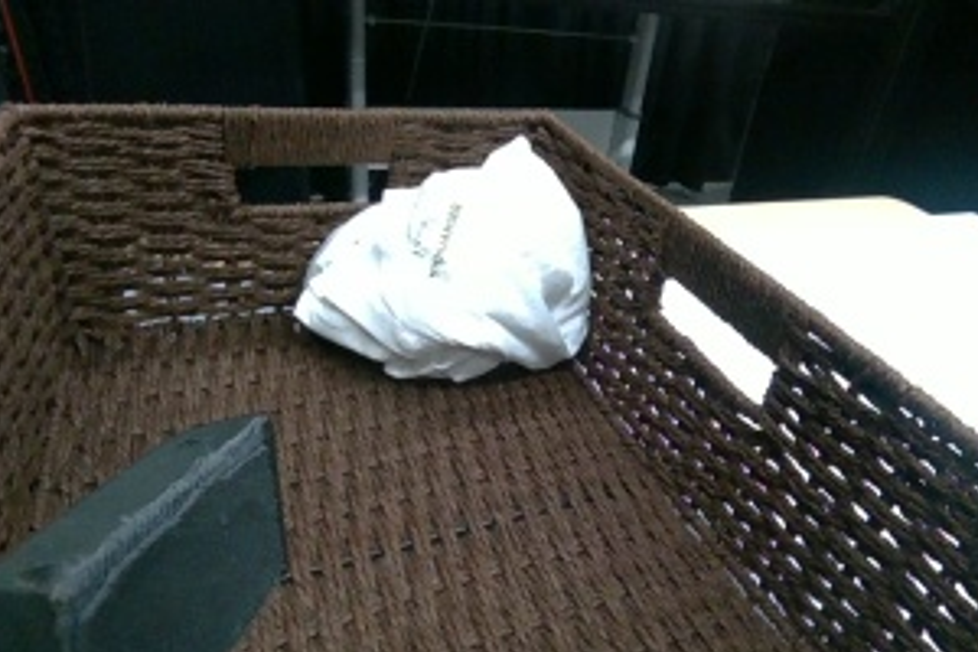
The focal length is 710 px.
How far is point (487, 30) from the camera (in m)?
1.802
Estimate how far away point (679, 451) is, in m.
0.323
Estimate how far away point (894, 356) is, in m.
0.486
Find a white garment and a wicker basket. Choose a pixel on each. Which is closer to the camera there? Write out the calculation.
White garment: at (444, 291), depth ~ 33.0 cm
Wicker basket: at (637, 581), depth ~ 28.4 cm
Comparison: 28.4 < 33.0
Closer to the camera: wicker basket
